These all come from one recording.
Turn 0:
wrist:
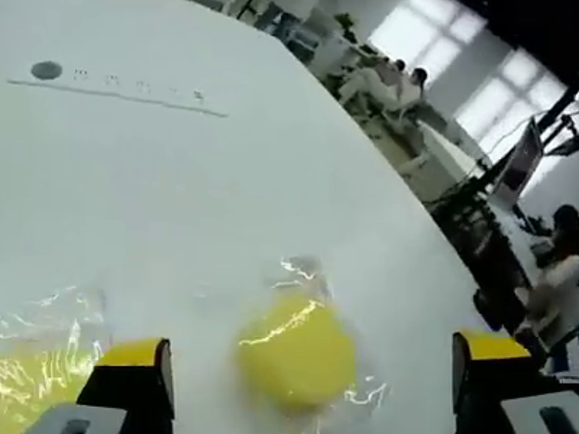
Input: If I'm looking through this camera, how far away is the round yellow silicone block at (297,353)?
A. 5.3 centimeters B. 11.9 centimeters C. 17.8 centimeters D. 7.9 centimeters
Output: C
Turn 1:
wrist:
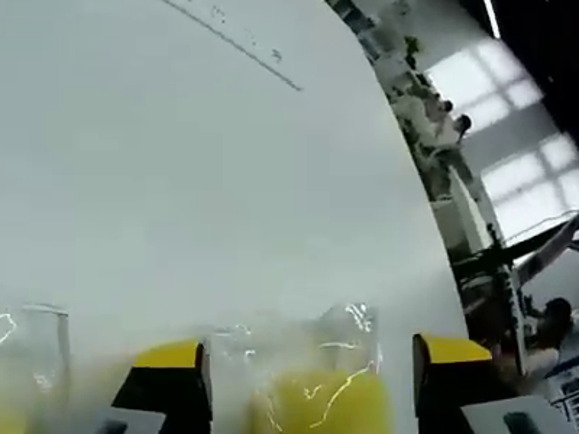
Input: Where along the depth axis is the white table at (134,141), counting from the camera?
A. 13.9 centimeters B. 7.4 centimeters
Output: A
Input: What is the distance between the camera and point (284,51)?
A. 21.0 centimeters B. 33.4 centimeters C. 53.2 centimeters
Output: B
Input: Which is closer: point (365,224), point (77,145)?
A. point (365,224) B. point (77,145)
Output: B
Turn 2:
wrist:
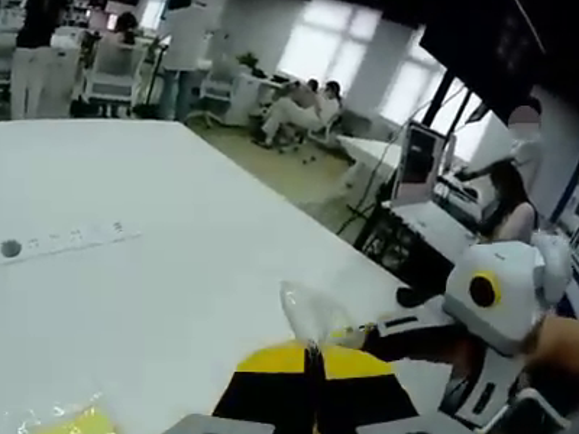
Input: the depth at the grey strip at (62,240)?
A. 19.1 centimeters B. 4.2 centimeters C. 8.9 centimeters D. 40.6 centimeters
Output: D
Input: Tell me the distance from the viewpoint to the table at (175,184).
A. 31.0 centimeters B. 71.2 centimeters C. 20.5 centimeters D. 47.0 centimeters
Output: B
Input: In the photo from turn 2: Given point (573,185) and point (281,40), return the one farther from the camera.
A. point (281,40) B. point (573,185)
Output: A
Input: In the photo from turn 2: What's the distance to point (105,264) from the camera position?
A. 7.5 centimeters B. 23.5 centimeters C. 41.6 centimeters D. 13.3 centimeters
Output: C
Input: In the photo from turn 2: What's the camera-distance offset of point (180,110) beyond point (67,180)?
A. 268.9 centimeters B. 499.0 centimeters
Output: A
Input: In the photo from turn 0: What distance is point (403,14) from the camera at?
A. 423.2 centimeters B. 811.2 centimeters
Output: A
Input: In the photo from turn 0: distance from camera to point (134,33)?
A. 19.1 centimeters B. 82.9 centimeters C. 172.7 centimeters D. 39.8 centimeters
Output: D
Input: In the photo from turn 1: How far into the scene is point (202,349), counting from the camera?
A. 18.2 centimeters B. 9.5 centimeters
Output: B
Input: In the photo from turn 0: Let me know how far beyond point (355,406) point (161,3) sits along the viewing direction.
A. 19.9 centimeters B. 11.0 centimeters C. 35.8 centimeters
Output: C
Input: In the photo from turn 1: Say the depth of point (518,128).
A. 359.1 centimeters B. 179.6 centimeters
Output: A
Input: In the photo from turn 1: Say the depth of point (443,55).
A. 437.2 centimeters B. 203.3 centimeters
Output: A
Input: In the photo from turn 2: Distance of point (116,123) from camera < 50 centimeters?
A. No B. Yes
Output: A
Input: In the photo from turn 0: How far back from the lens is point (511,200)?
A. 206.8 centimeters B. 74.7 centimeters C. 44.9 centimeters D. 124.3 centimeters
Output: B
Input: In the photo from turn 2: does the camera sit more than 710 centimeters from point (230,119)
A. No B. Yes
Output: A
